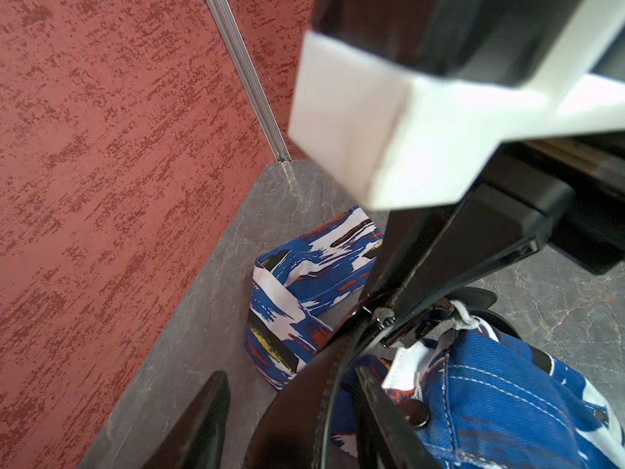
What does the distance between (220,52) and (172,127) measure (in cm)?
24.5

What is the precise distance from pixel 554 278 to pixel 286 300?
365 mm

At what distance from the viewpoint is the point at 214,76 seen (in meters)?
0.62

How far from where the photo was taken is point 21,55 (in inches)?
12.69

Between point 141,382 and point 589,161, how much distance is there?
60.3 centimetres

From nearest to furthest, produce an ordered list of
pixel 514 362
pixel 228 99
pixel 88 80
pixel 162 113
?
pixel 514 362, pixel 88 80, pixel 162 113, pixel 228 99

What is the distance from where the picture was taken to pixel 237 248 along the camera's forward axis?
610mm

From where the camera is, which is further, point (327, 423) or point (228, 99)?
point (228, 99)

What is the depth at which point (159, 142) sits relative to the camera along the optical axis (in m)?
0.51

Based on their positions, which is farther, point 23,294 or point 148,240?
point 148,240

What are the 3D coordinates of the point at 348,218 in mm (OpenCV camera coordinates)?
(70, -31, 538)

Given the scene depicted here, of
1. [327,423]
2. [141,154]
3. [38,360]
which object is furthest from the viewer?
[141,154]

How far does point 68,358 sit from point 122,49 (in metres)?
0.50

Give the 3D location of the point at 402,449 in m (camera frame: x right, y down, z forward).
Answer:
(0.020, 0.046, 0.063)

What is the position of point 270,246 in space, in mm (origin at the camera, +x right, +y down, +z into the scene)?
(-97, 24, 581)

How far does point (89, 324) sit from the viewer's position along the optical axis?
1.361 feet

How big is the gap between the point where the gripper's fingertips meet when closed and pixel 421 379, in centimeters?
11.3

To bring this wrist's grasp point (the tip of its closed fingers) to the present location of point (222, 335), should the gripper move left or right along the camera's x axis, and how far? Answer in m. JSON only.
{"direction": "left", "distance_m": 0.158}

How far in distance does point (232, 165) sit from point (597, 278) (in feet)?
2.28

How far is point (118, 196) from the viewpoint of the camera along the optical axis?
0.44 metres

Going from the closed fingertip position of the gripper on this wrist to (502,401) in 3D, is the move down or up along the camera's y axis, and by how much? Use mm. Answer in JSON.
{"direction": "down", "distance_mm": 34}

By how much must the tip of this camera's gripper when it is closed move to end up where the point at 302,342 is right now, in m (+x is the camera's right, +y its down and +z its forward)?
(-0.009, 0.096, 0.286)

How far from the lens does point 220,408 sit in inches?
3.23

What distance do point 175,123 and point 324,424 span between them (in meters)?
0.61

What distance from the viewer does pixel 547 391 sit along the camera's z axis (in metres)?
0.16

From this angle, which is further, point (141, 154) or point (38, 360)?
point (141, 154)

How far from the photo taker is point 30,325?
1.140 ft
